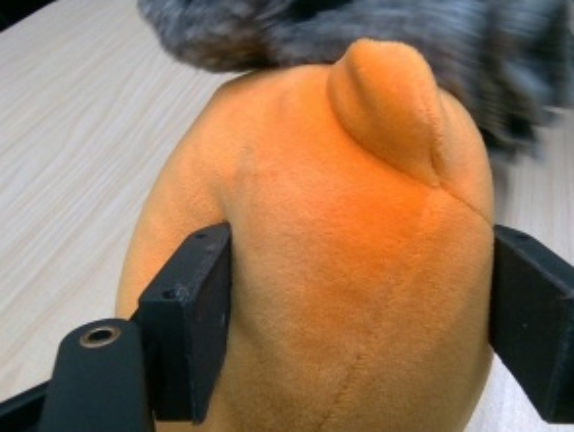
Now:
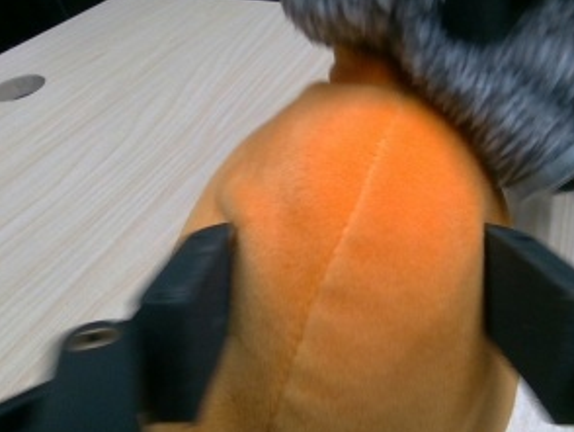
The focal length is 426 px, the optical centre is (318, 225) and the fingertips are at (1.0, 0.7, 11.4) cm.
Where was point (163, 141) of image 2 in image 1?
[99, 150]
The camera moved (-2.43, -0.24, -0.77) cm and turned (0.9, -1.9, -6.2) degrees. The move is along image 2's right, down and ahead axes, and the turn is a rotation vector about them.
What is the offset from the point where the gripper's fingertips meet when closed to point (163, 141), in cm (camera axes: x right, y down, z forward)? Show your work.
Same point in image 1: (99, 150)
Lens distortion: small
Without the rotation = (99, 150) rotated by (-0.9, 1.9, 6.2) degrees = (126, 136)
Shift in x = 126 − 163 = -37 px
Pixels from centre = 126 − 318 = -192 px
Depth = (focal length × move right − pixels from centre × move ahead) / shift = (426 × (-2.43) − (-192) × (-0.77)) / (-37) = (-1035.18 − 147.84) / (-37) = -1183.02 / (-37) = 32.0 cm
Right of the camera = (x − centre x) × depth / focal length = (163 − 318) × 32.0 / 426 = -11.6 cm
Down from the camera = (y − centre y) × depth / focal length = (141 − 225) × 32.0 / 426 = -6.3 cm
Offset = (right, down, depth) − fingertips = (-11.6, -6.3, 32.0) − (1.0, 0.7, 11.4) = (-12.6, -7.0, 20.6) cm
Between the fingers? no
